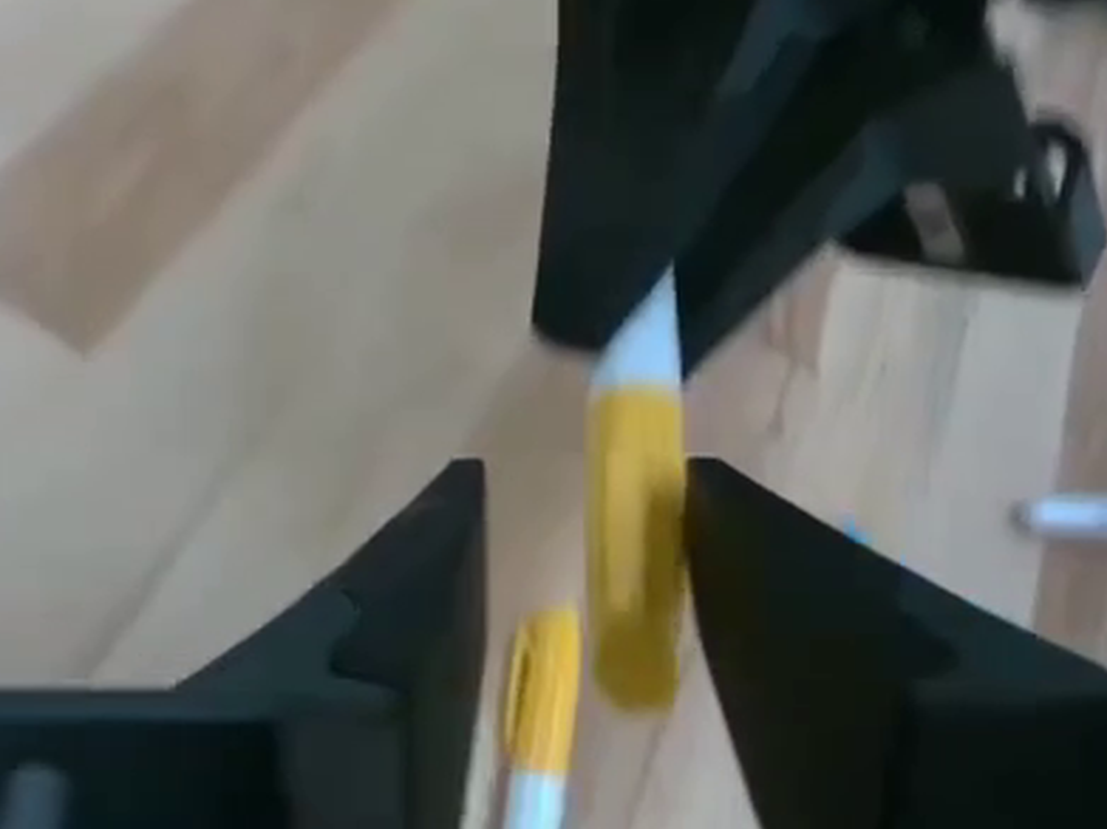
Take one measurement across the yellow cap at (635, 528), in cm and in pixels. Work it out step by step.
Physical span ~ 3.7 cm
Edge pixels: (632, 708), (639, 389)
Span in pixels = sqrt((639 - 632)**2 + (708 - 389)**2) = 319 px
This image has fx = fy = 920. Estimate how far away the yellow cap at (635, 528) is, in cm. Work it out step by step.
Depth = focal length * physical span / span in pixels = 920 * 3.7 / 319 = 10.7 cm
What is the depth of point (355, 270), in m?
0.24
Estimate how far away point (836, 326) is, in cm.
29.1
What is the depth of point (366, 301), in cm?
24.2
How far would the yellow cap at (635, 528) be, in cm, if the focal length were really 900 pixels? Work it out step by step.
Depth = focal length * physical span / span in pixels = 900 * 3.7 / 319 = 10.4 cm
